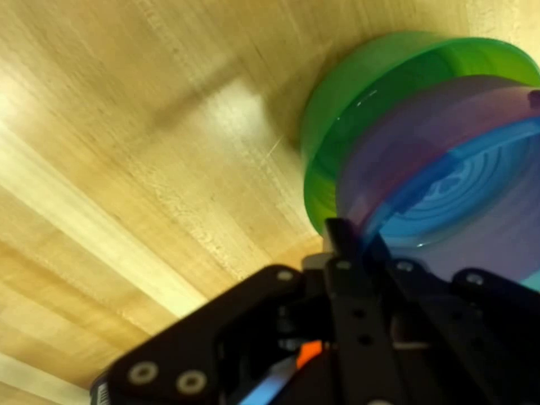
(1) How far is the point at x=425, y=365 from where the picture was taken, in cm?
Solution: 8.8 cm
(2) Looking at this photo, what's the depth of the point at x=102, y=46, in cm?
Solution: 17.4 cm
(3) Work out whether the point at x=336, y=63 or the point at x=444, y=61 is the more distant one.
Solution: The point at x=336, y=63
(4) How big is the depth gap between the point at x=241, y=188 and the point at x=337, y=311, in cm?
Solution: 14.1 cm
(5) I'd like the distance from the camera to the point at x=518, y=151. Use cm.
Solution: 18.1 cm
